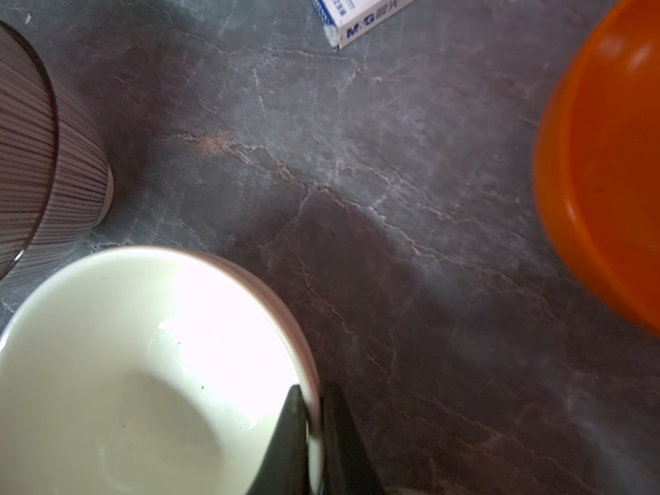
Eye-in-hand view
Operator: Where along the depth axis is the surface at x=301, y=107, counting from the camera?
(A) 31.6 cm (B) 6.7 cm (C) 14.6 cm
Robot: (C)
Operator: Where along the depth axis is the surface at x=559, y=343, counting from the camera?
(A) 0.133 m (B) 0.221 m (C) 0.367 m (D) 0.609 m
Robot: (A)
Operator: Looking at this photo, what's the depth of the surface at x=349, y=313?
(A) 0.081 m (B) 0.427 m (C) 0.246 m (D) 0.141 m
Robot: (D)
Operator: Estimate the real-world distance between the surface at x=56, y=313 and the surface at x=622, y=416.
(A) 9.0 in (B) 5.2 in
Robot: (A)
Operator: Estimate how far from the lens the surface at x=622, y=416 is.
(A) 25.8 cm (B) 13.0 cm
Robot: (B)
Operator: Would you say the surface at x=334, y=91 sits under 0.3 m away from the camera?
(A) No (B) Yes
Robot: (B)
